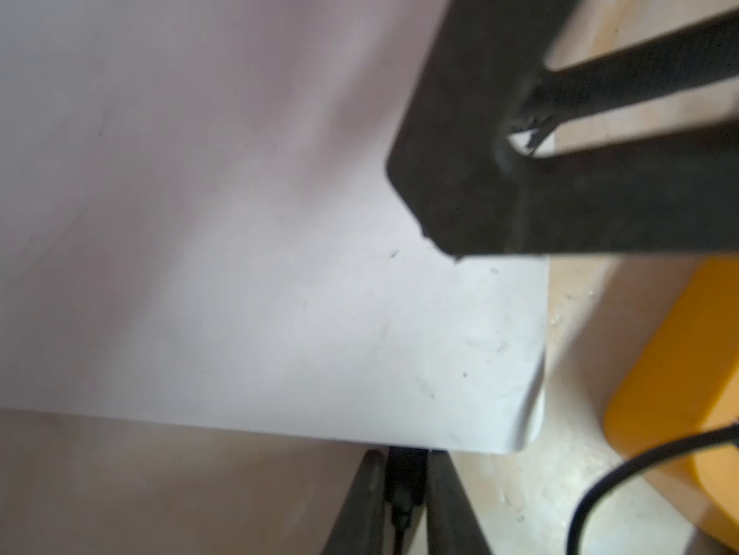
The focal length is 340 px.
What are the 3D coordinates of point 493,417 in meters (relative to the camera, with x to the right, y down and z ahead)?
(0.032, 0.034, 0.087)

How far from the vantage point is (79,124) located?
9.7 cm

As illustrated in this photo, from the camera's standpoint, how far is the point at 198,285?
0.303 ft

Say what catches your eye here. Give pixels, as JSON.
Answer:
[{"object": "black cable", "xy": [607, 486]}]

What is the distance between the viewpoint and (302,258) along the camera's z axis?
0.091m

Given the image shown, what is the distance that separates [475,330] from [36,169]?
0.392 ft

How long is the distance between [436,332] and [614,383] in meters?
0.060

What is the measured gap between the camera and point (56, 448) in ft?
0.328

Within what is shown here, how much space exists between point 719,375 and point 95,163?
0.534 feet

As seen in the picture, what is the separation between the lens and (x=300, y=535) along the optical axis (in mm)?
96

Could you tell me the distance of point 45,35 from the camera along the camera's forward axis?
100 millimetres

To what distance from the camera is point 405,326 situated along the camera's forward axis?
3.53 inches

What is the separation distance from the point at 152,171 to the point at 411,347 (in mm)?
80

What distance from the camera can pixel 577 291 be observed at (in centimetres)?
10.2

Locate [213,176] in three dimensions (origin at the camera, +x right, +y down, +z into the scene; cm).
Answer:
(-4.0, -2.5, 9.5)
